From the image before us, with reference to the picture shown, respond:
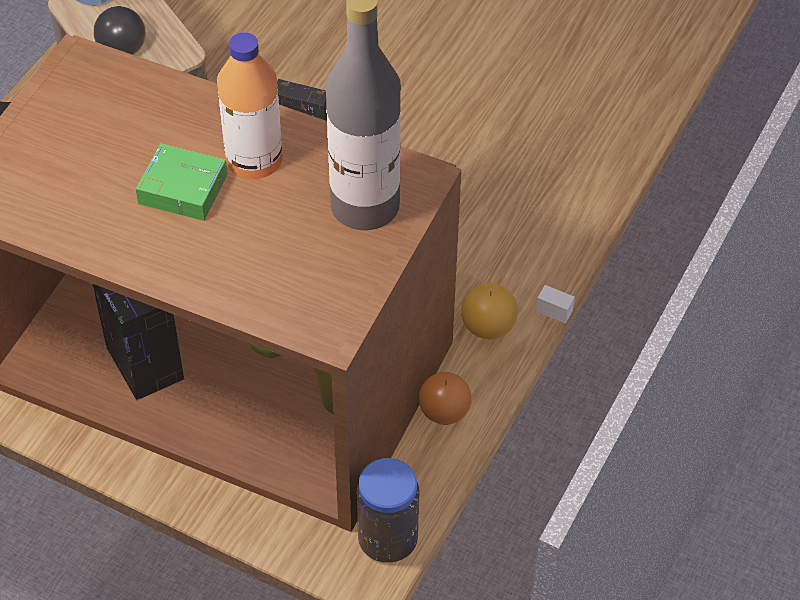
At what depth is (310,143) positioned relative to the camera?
1973 millimetres

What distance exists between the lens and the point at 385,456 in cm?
208.2

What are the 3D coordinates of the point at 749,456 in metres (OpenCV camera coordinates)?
(0.590, 0.264, 2.957)

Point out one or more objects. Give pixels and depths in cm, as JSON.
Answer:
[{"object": "box", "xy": [140, 342], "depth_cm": 205.8}, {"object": "bottle", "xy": [363, 126], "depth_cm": 176.5}]

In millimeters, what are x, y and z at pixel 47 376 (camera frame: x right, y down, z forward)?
(-435, 94, 2161)

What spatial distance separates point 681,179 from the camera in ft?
10.921

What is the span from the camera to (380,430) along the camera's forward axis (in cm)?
201.4

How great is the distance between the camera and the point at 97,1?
2318 mm

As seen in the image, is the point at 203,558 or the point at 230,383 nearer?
the point at 230,383

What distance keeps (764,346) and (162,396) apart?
1105mm

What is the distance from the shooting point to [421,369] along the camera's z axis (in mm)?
2104

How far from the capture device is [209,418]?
212.5 centimetres

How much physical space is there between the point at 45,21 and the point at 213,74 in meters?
1.198

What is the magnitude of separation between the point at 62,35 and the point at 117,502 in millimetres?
669

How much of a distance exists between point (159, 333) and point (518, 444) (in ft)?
3.432

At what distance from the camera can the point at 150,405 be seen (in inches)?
84.10

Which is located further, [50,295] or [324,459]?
[50,295]

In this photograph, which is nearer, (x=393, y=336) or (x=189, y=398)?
(x=393, y=336)
